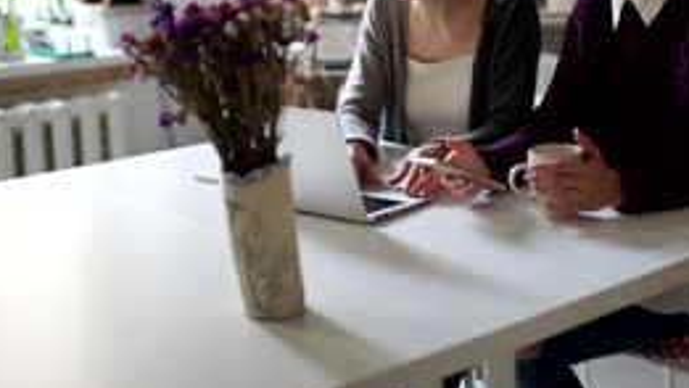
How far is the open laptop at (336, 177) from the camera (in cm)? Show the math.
Edges: (284, 110), (395, 215)
Real size: about 21.5 cm
Size in the image = sqrt((395 - 284)^2 + (215 - 110)^2) = 153 px
Focal length: about 1180 px
Depth = focal length * real size / size in the image = 1180 * 21.5 / 153 = 165.8 cm
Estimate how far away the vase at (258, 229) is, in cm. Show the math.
Edges: (255, 170), (274, 322)
Real size: about 16.7 cm
Size in the image = sqrt((274 - 255)^2 + (322 - 170)^2) = 153 px
Depth = focal length * real size / size in the image = 1180 * 16.7 / 153 = 128.8 cm
